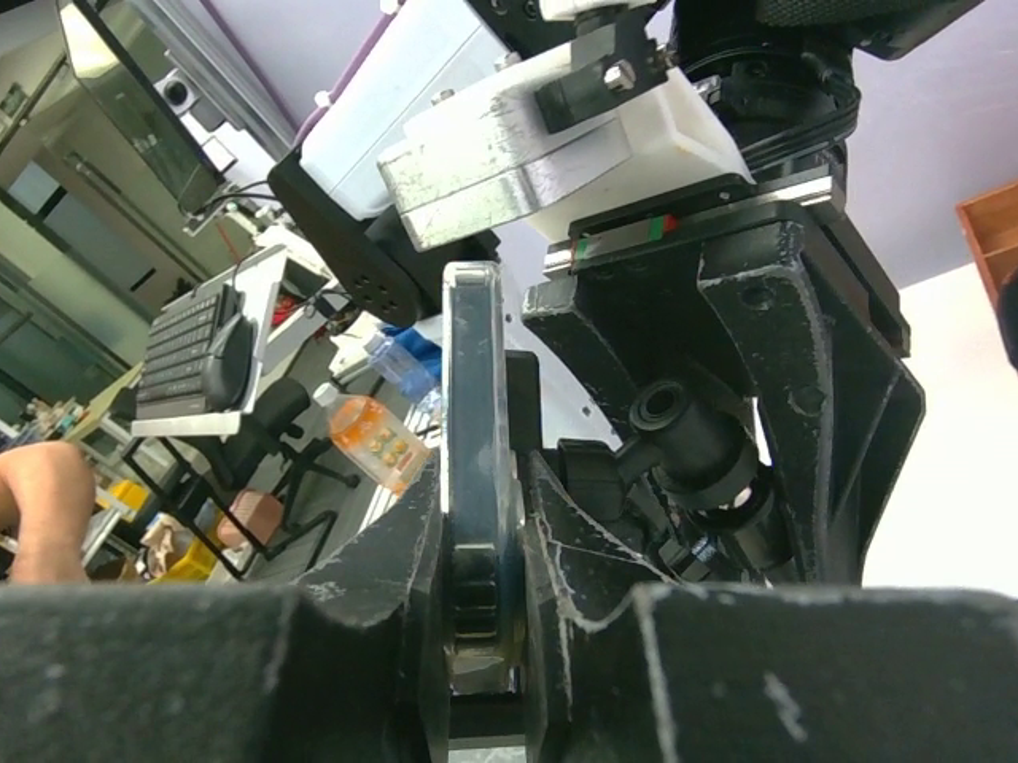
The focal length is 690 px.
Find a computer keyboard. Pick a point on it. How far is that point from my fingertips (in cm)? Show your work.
Where the fingertips would meet: at (487, 461), depth ≈ 15.0 cm
Computer keyboard: at (196, 317), depth ≈ 79.3 cm
Forward = object depth − fingertip depth = 79.3 − 15.0 = 64.3 cm
Right of the fingertips ≈ -34.3 cm
Down from the fingertips ≈ -9.4 cm
Straight-line distance = √(forward² + right² + down²) = √(64.3² + (-34.3)² + (-9.4)²) = 73.5 cm
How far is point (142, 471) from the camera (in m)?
2.552
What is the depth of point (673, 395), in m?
0.189
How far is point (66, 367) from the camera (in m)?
5.364
